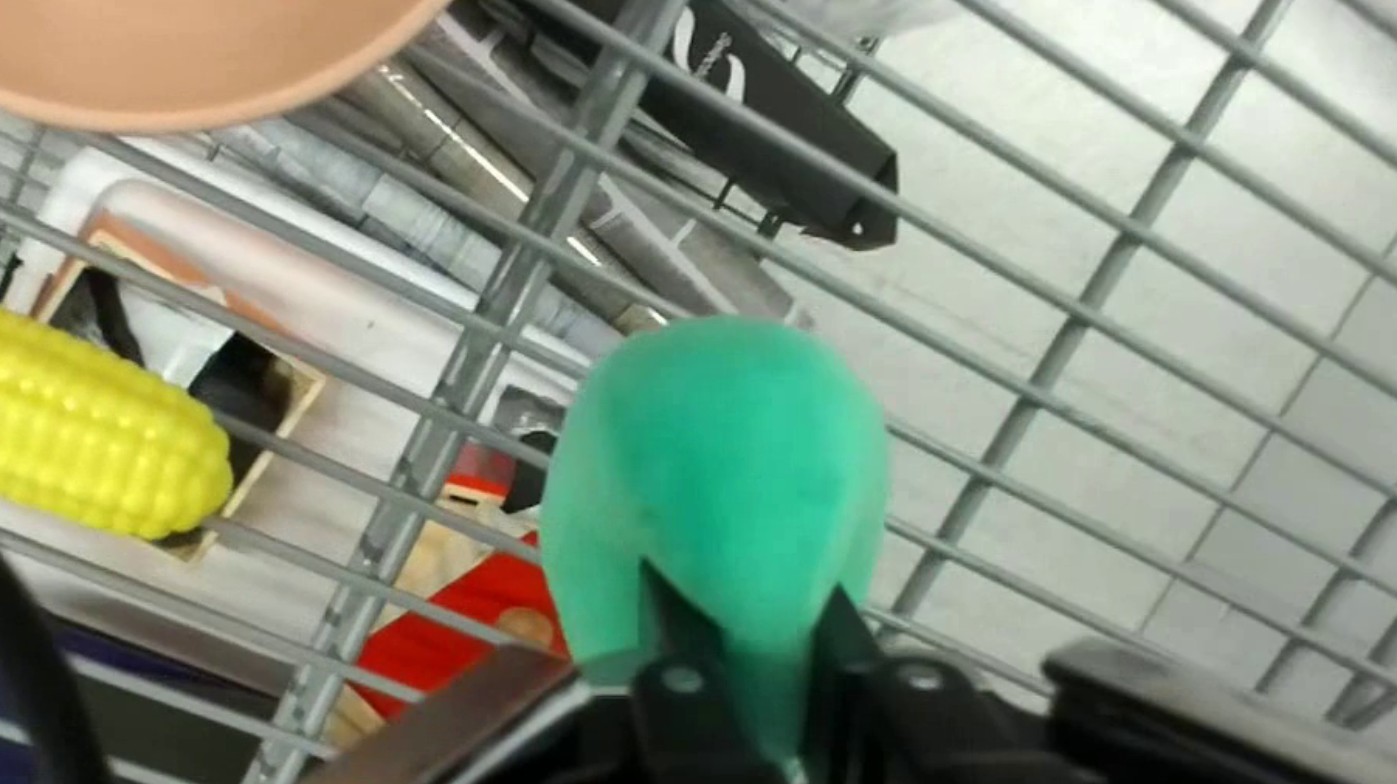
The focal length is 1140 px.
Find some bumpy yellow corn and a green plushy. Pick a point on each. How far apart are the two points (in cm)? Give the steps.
Bumpy yellow corn: pixel (22, 412), depth ~ 20.7 cm
Green plushy: pixel (717, 474), depth ~ 16.6 cm
Difference in the image plane ~ 12.1 cm
Depth difference = 20.7 - 16.6 = 4.1 cm
Distance = sqrt(difference in the image plane**2 + depth difference**2) = sqrt(12.1**2 + 4.1**2) = 12.8 cm
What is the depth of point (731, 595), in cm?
15.4
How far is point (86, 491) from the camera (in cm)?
21.1
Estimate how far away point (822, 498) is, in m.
0.164
